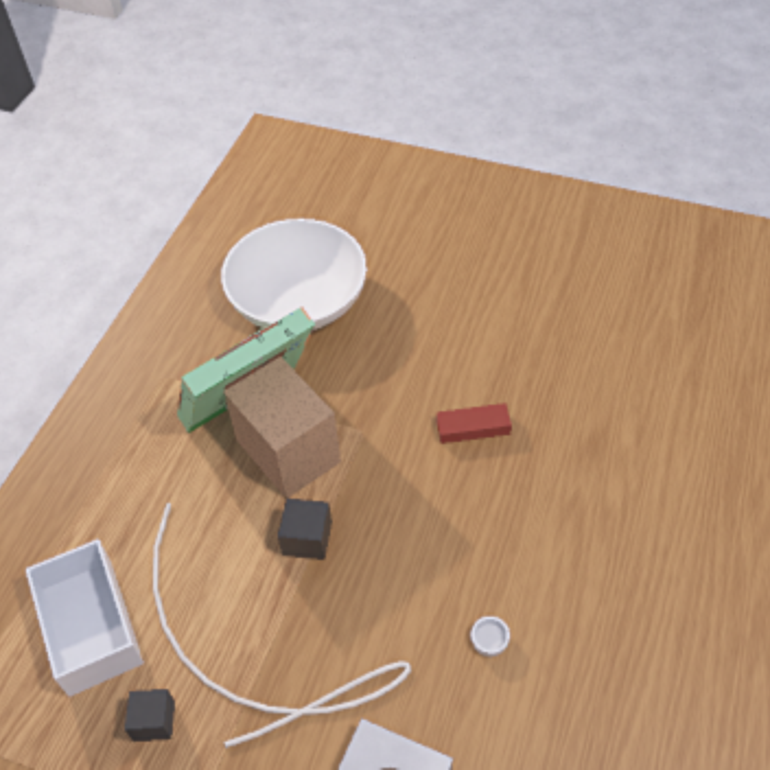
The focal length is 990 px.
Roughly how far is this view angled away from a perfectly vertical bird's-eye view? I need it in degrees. 37°.
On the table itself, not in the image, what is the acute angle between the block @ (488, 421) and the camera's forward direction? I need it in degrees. 86°.
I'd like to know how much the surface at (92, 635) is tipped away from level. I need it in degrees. 0°.
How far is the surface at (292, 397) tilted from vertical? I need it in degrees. 90°.
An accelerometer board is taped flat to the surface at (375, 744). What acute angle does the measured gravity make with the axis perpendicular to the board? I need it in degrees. 0°.
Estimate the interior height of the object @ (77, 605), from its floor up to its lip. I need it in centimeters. 3.8 cm.
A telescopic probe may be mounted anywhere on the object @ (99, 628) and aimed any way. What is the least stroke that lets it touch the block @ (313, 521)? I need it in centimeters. 14.2 cm.
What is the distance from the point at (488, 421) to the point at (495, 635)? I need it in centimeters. 21.5 cm.
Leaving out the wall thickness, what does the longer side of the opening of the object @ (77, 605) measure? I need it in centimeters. 10.2 cm.
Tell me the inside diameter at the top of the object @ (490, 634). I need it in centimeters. 2.8 cm.
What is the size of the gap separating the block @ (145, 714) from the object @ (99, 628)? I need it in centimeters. 3.1 cm.
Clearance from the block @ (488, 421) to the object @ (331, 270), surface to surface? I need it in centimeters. 15.1 cm.
